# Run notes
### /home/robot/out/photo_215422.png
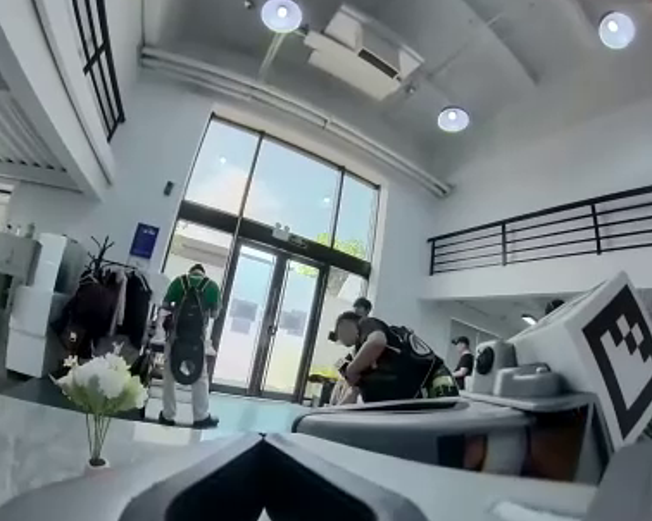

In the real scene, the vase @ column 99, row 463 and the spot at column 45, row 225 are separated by 386cm, point to point.
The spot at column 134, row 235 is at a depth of 282cm.
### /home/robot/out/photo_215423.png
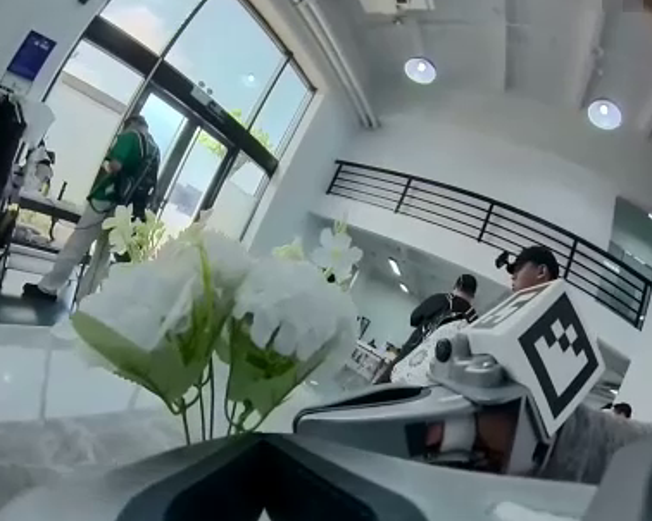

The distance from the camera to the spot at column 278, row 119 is 433cm.
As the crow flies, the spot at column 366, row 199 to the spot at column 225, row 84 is 313cm.
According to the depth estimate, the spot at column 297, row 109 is 461cm from the camera.
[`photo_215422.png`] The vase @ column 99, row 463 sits 23cm from the camera.
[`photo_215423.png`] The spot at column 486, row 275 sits 405cm from the camera.
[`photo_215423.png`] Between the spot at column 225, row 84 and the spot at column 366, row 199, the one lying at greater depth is the spot at column 366, row 199.
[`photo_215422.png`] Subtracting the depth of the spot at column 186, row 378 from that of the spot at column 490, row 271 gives 231cm.
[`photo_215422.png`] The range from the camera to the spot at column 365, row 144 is 474cm.
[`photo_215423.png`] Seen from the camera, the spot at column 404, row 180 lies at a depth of 499cm.
